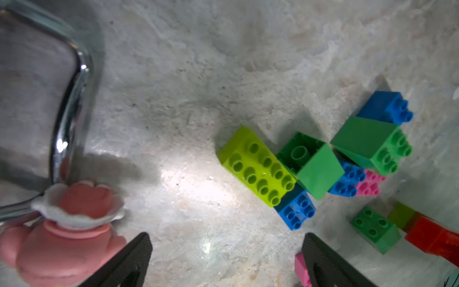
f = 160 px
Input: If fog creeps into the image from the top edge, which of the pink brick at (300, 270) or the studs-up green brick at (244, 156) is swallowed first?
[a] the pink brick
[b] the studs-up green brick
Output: b
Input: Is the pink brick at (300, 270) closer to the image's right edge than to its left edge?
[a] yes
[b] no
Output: a
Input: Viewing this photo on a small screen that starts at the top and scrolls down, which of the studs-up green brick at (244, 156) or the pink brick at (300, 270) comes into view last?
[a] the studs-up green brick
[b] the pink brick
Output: b
